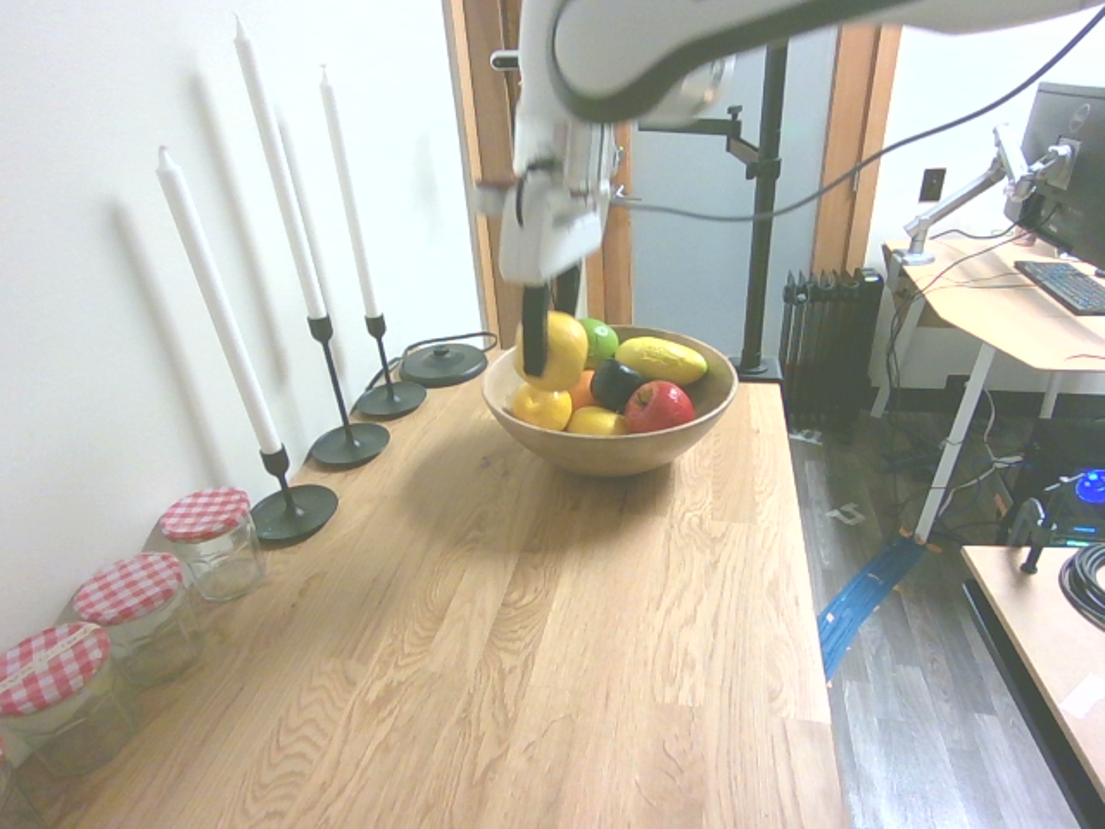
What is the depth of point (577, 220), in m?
0.625
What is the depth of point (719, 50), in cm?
41.5
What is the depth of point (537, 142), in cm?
56.6
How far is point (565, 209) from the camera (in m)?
0.594
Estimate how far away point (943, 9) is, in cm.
39.1
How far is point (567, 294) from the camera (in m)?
0.688
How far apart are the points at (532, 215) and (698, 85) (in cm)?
15.2
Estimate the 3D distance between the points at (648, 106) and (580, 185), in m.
0.148
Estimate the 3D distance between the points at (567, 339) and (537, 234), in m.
0.181
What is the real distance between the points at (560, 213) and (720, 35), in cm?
20.6
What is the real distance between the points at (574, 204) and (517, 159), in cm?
6.4
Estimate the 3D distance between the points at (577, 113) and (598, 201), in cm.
21.0
